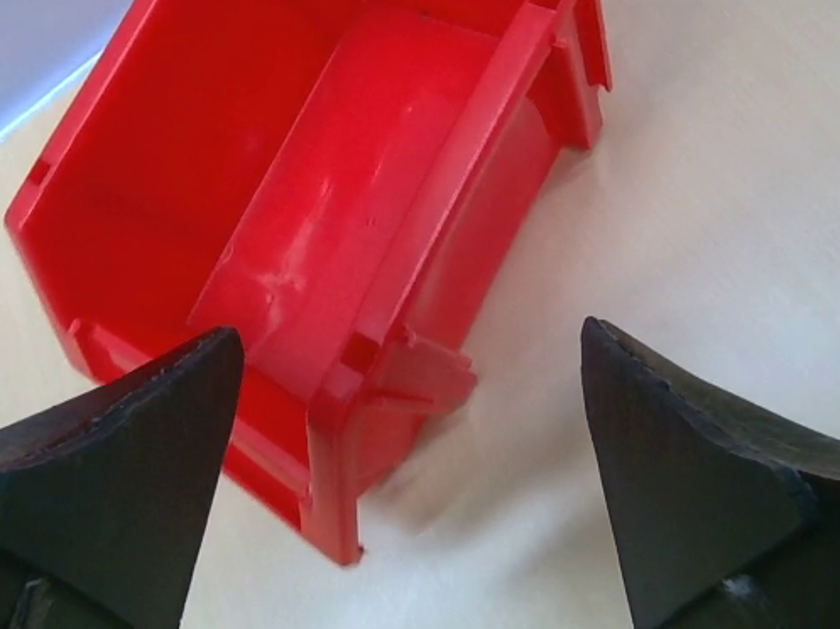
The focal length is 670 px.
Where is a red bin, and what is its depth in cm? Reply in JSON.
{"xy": [306, 144], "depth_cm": 24.6}
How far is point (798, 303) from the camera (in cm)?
18.6
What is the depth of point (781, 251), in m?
0.191
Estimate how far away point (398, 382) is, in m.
0.149
